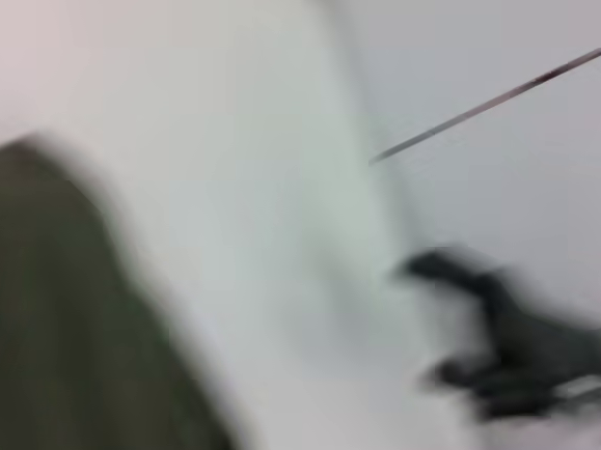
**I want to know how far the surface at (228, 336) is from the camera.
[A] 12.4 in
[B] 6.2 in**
A

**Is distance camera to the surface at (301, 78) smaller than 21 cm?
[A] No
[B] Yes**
A

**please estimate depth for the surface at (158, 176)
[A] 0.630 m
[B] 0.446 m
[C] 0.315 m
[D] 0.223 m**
C

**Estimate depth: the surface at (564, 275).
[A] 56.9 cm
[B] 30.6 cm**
A

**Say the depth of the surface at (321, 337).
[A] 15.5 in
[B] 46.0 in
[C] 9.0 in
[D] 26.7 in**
A

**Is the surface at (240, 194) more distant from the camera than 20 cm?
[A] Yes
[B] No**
A

